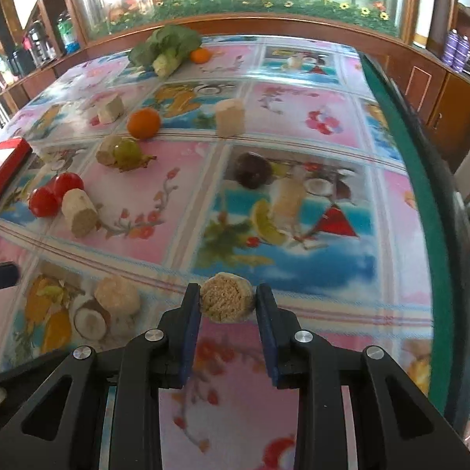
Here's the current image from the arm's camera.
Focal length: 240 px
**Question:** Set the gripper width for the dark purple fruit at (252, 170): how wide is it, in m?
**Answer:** 0.030 m

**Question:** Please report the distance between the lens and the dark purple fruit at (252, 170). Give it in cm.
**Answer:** 17.0 cm

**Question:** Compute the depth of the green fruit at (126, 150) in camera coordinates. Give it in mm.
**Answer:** 197 mm

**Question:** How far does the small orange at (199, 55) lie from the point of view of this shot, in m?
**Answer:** 0.329 m

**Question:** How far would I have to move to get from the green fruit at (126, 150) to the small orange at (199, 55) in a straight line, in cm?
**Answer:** 26.2 cm

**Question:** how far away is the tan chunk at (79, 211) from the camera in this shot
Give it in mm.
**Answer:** 157 mm

